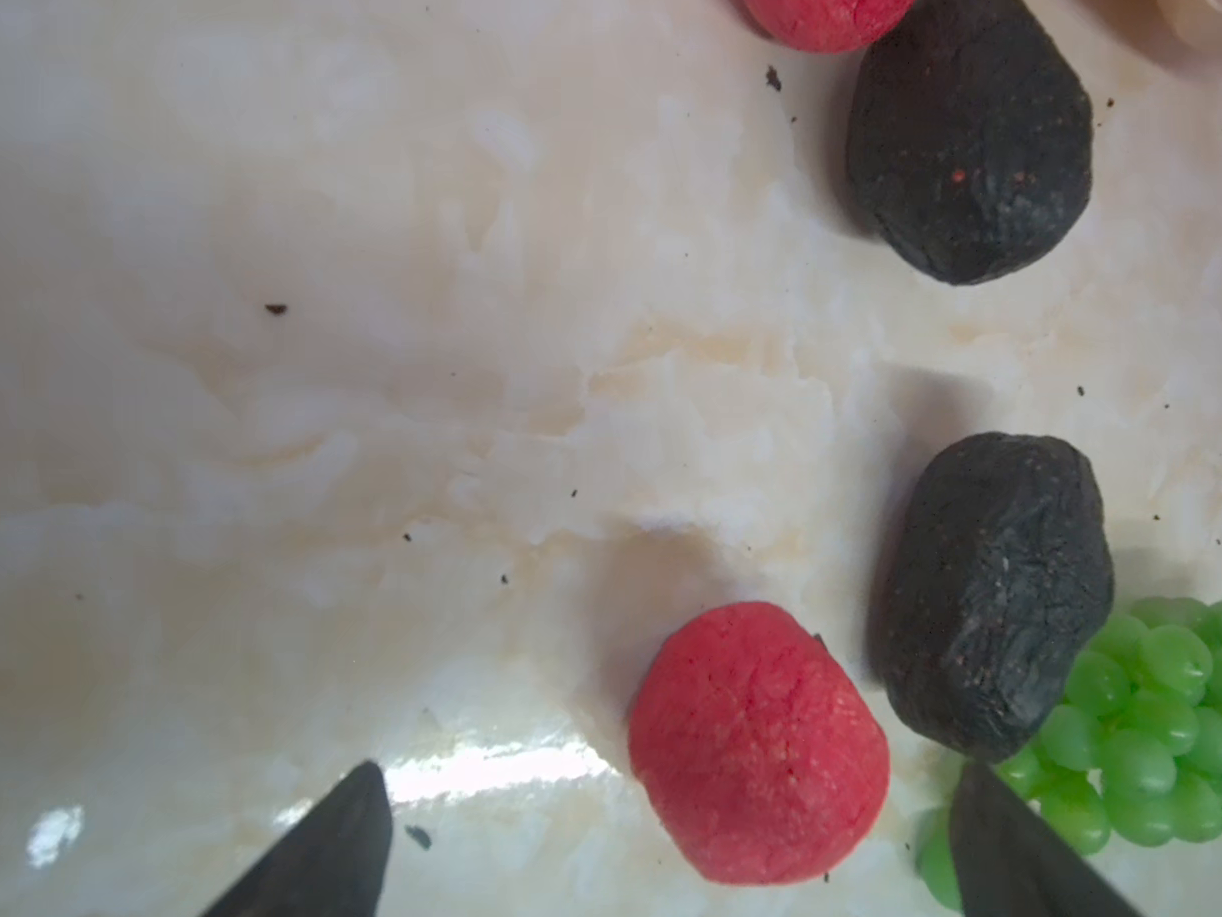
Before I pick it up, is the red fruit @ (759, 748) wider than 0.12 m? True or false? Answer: False.
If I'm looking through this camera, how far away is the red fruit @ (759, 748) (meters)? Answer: 0.13 m.
